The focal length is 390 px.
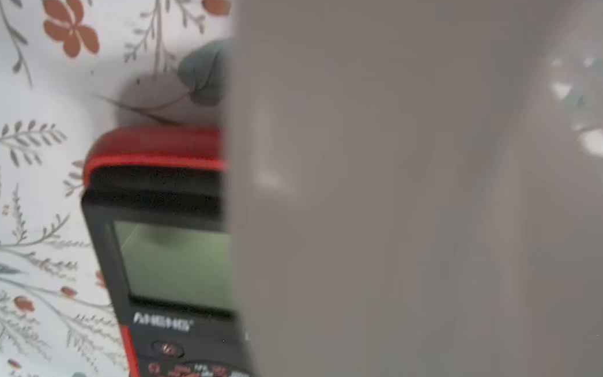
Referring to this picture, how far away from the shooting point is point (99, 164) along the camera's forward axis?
10.8 cm

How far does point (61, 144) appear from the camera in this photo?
136 mm

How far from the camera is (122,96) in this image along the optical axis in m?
0.125

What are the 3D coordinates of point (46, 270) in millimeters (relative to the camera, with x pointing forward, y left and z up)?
(169, 122, -37)

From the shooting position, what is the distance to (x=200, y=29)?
0.115 meters

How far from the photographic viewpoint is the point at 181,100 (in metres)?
0.125

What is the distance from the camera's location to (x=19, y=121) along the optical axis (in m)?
0.132

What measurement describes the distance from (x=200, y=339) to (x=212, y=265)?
3.4 cm

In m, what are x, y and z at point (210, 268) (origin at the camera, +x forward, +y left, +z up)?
(0.116, 0.028, -0.023)

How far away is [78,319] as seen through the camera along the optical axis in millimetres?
184

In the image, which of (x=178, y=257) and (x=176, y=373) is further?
(x=176, y=373)

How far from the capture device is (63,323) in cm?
18.7

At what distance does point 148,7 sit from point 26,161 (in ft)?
0.262

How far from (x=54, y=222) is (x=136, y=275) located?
0.064 meters

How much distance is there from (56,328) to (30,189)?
0.083m

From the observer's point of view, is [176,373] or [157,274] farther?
[176,373]

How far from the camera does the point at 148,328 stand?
133 millimetres

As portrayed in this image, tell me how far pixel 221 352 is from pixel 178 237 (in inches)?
1.93

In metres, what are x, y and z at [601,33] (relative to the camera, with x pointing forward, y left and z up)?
(0.107, -0.072, 0.035)

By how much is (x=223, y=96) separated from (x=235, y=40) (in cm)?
1.8
